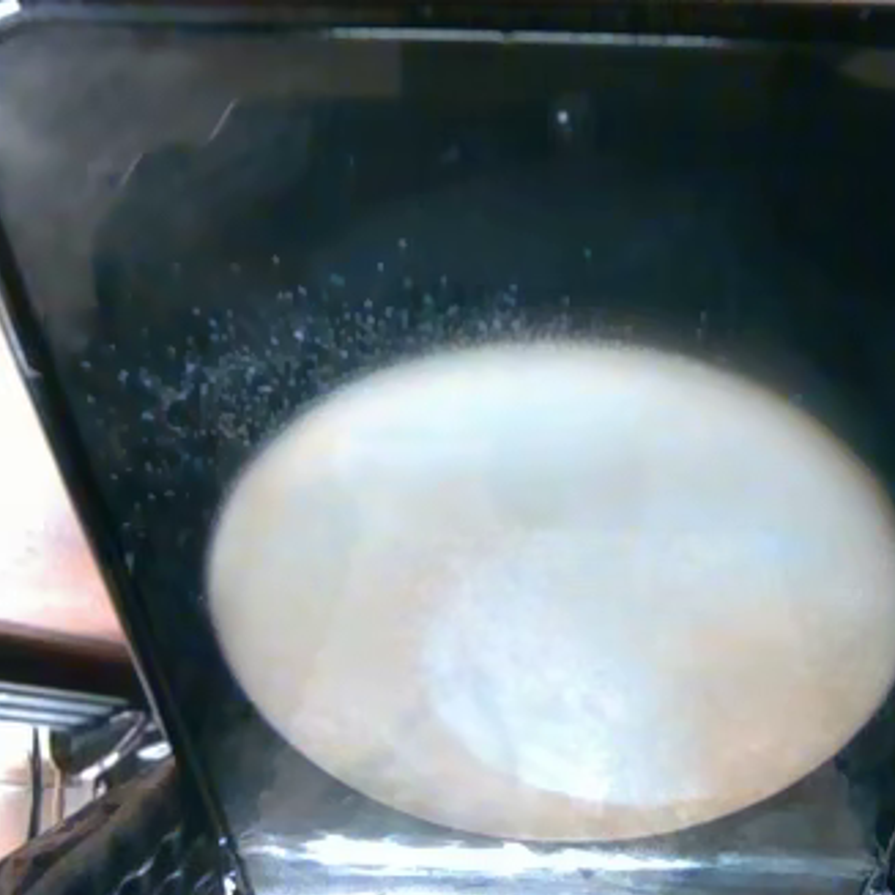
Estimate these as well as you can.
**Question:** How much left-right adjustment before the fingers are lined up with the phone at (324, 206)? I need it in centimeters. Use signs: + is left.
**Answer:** 1.5

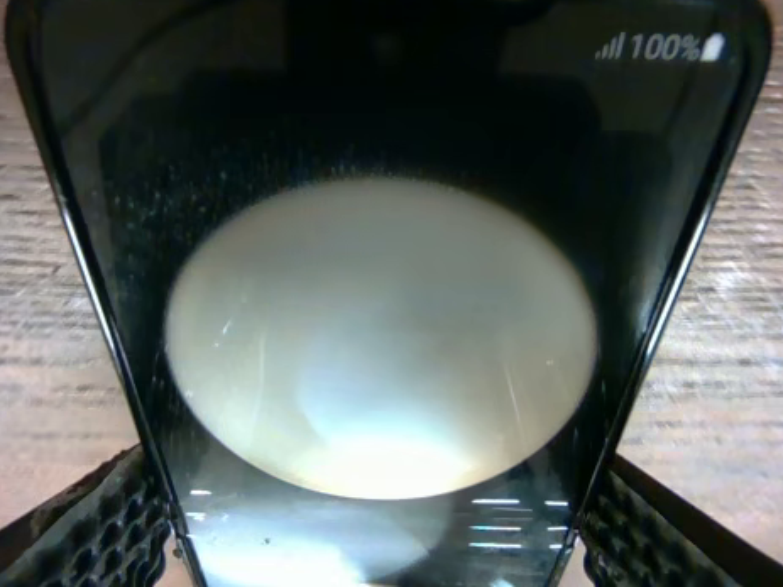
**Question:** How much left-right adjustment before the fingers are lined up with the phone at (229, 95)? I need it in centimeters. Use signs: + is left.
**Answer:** 1.5

